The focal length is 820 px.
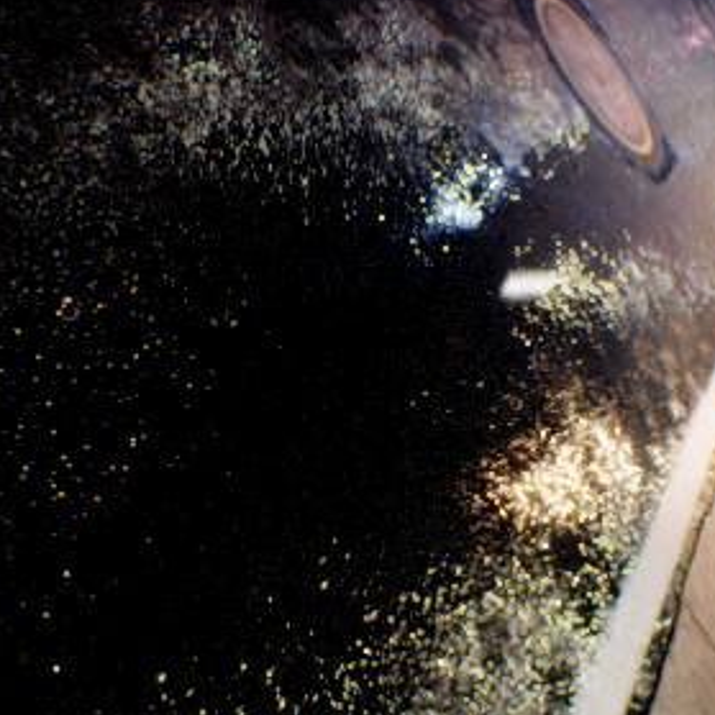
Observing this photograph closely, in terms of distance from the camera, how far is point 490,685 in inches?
65.7

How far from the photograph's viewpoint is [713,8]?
33.6 ft

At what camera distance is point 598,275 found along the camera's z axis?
3.26 meters

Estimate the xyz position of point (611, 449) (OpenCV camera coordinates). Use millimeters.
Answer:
(783, 296, 2608)

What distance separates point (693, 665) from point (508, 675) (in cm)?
85

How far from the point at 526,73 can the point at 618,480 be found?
2084mm

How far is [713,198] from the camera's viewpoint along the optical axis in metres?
5.38

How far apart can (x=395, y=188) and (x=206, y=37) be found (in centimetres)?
67

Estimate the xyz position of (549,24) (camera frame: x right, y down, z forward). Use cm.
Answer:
(99, -173, 451)

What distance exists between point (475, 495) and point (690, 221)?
3302 mm

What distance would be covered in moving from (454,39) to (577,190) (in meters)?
0.80

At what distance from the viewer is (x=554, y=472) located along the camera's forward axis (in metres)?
2.28

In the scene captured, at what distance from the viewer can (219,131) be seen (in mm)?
1917

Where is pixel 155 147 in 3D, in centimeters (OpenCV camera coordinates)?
(-43, -44, 173)

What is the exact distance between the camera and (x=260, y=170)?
6.44 feet

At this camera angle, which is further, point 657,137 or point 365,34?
point 657,137

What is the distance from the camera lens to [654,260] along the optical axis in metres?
3.88

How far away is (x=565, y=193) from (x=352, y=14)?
1.18m

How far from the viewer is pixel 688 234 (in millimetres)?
4516
